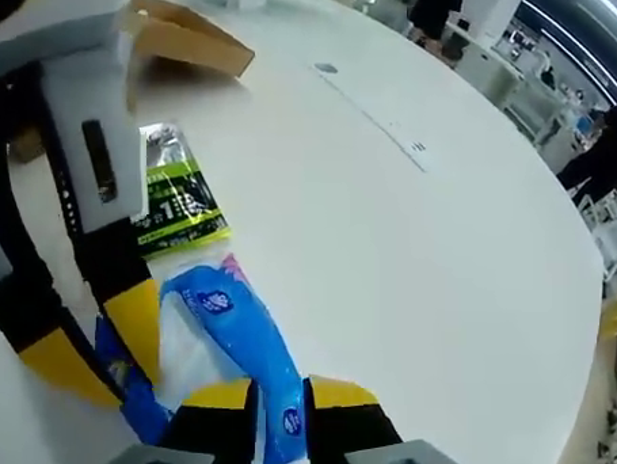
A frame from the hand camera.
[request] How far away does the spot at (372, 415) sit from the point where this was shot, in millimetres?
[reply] Approximately 72 mm.
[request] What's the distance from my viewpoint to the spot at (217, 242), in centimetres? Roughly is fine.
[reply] Approximately 21 cm.
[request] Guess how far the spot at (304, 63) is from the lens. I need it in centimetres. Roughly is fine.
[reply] Approximately 43 cm.
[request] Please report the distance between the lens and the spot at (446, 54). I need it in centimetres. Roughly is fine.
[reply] Approximately 259 cm.
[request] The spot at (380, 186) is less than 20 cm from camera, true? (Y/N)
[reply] N.
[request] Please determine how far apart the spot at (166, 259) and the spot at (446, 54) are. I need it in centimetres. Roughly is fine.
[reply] Approximately 365 cm.
